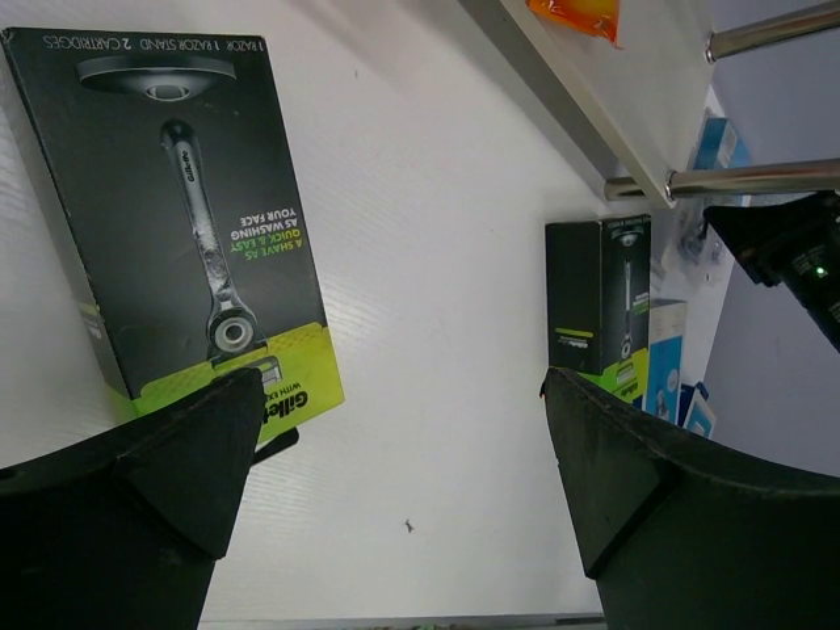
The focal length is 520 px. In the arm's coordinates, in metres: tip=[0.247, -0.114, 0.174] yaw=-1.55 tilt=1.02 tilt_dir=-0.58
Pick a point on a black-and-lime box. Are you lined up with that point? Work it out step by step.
Black-and-lime box: pixel (596, 259)
Spot straight below the gripper: (243, 340)
Error right in the picture: about 0.309 m
Error up in the picture: about 0.038 m
Picture right, in the arm's axes = (cos(yaw), sin(yaw)) = (cos(-1.55), sin(-1.55)) = (0.021, -1.000)
Picture up, in the arm's axes = (-sin(yaw), cos(yaw)) = (1.000, 0.021)
Move = error right * picture right + error up * picture up = 0.309 * (0.021, -1.000) + 0.038 * (1.000, 0.021) = (0.044, -0.308) m
Goal = tip + move = (0.247, -0.114) + (0.044, -0.308) = (0.291, -0.422) m
Length of the move = sqrt(0.044^2 + (-0.308)^2) = 0.311 m
Lined up (within 0.02 m)? 0.311 >= 0.02, so no
